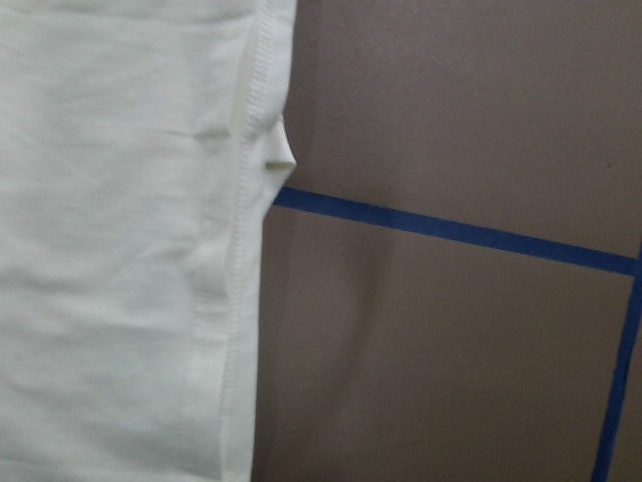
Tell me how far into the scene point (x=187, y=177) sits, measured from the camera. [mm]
approx. 212 mm
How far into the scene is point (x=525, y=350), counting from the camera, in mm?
approx. 251 mm
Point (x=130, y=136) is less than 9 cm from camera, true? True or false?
false
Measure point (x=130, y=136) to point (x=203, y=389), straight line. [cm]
approx. 12.0 cm
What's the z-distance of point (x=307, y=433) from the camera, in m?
approx. 0.238 m
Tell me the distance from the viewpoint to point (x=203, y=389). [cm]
approx. 21.6 cm
